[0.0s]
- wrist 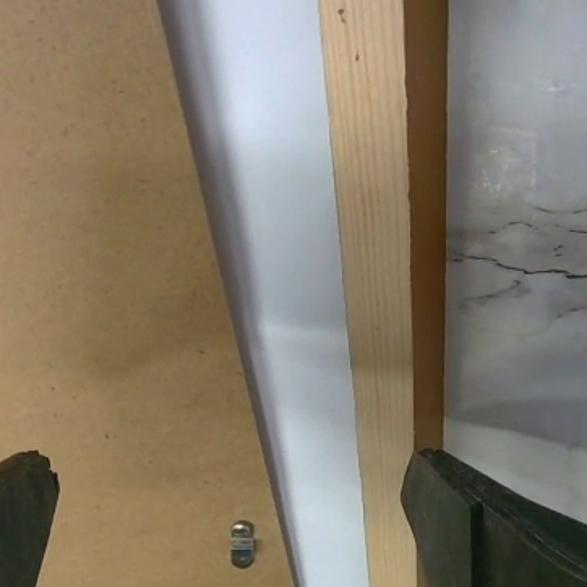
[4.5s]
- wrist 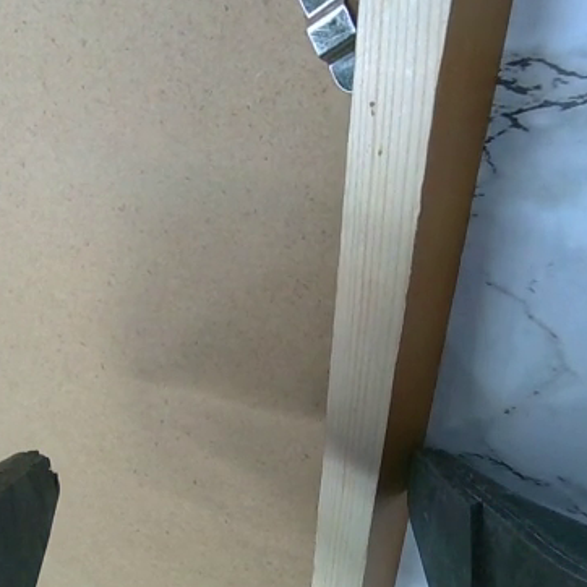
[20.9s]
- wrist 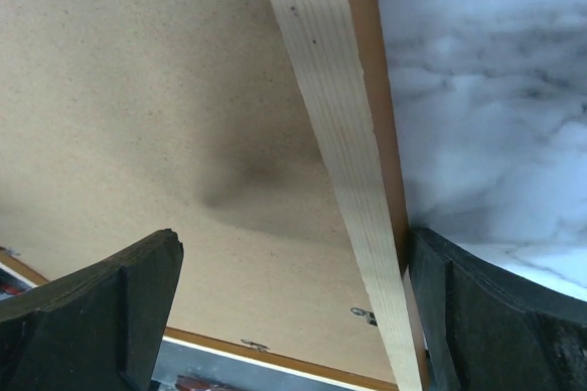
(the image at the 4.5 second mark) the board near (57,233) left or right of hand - left
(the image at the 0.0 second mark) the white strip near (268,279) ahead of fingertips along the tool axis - 1.9 inches
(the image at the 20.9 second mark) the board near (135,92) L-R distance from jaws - left by 2.1 inches
